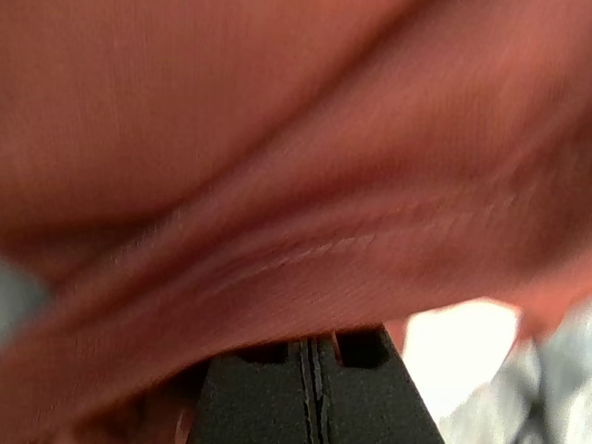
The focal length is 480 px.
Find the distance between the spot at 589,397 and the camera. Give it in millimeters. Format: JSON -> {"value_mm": 308}
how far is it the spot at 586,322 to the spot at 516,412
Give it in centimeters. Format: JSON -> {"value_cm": 8.5}
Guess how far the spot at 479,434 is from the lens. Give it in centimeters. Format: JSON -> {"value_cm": 30.1}
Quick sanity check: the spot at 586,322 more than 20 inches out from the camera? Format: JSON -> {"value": false}
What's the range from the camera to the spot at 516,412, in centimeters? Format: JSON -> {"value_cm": 32.4}
